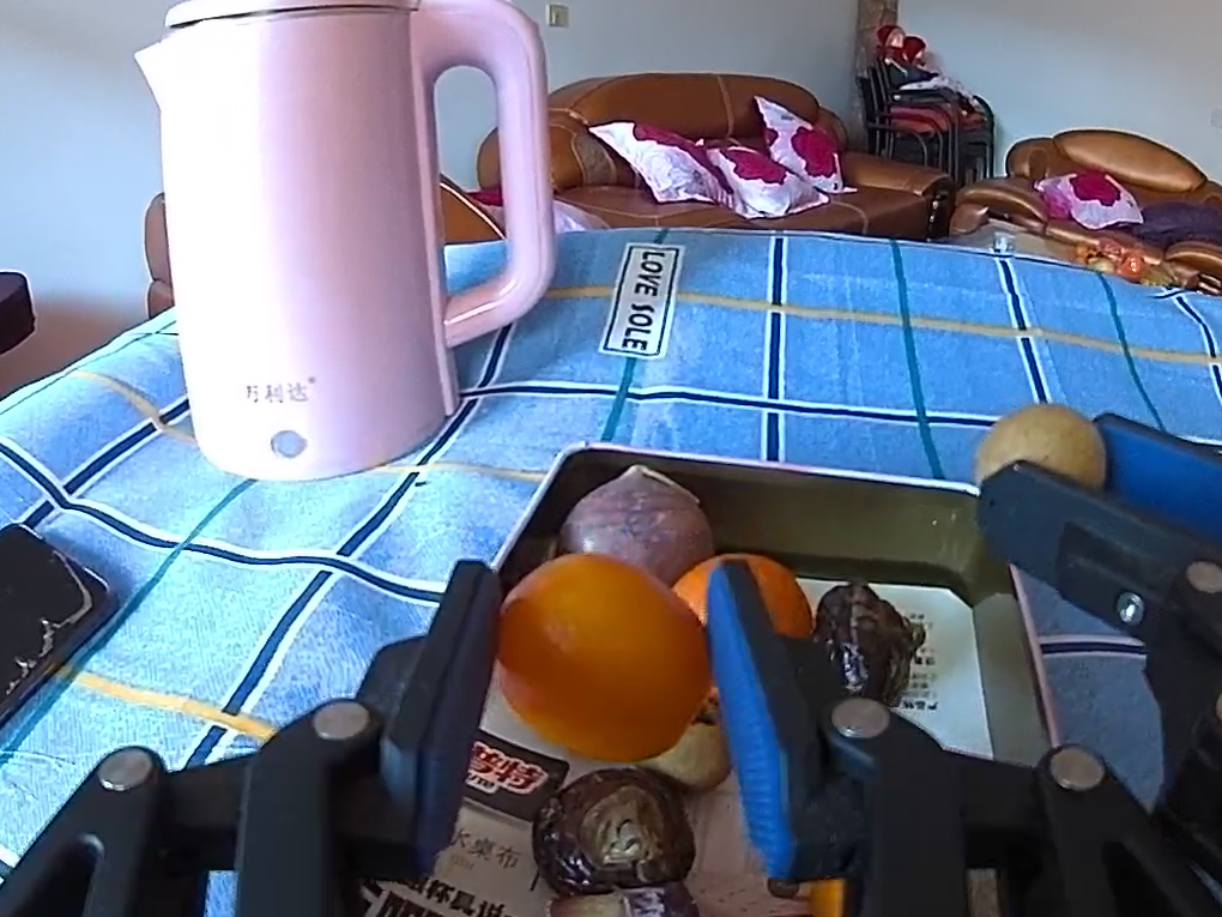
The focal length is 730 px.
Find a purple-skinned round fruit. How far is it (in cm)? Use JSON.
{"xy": [637, 524], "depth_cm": 21.0}
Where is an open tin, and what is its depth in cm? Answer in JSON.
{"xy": [778, 506], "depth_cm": 23.9}
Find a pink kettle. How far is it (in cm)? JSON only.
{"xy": [334, 236], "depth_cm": 28.6}
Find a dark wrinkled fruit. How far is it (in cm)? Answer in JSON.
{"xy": [867, 638], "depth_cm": 18.4}
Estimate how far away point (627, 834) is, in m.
0.139
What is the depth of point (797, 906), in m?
0.139
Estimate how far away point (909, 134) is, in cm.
348.0
